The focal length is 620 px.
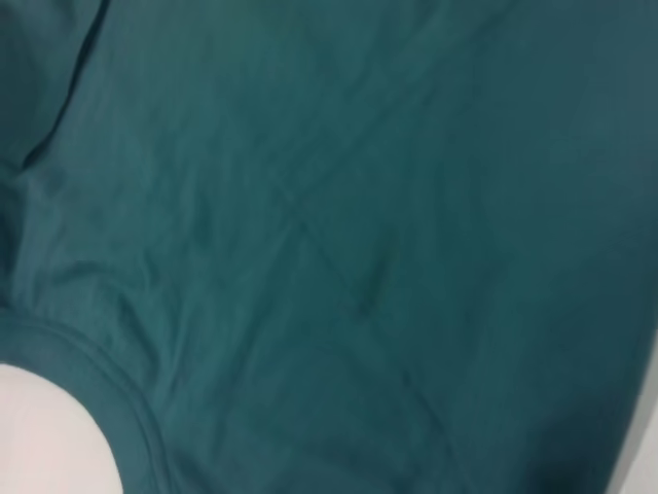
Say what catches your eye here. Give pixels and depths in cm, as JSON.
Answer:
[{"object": "teal cloth", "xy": [360, 226], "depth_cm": 24.7}]

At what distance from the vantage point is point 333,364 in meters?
0.239

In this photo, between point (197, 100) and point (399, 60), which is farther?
point (197, 100)

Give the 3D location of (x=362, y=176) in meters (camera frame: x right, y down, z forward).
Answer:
(0.011, -0.030, 0.254)

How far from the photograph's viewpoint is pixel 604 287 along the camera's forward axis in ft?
0.641

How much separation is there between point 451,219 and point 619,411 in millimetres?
83

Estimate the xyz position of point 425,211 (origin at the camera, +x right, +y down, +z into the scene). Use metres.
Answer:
(0.034, -0.014, 0.234)

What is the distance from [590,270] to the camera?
0.199m

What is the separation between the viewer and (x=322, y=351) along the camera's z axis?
243 mm

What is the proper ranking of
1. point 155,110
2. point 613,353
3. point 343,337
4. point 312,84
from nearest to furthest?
point 613,353 → point 343,337 → point 312,84 → point 155,110

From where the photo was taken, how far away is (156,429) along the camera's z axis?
0.277 m

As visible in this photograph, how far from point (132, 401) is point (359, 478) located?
121 millimetres

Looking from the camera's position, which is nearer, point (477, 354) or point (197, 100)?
point (477, 354)

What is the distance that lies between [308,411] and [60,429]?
0.144 m

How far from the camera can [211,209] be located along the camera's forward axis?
294 mm

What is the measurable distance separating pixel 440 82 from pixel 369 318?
0.098m

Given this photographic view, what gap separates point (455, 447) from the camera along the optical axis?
209 millimetres

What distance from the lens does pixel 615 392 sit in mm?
190
